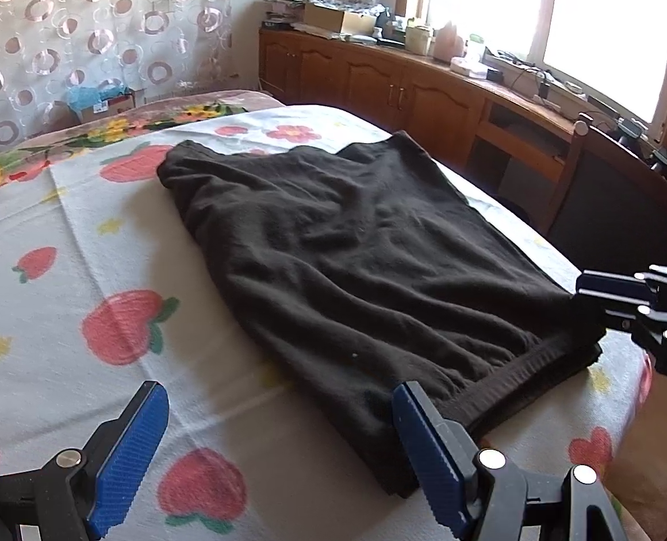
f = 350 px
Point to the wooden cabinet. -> (x=409, y=85)
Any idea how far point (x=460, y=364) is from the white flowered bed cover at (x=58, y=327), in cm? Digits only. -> 20
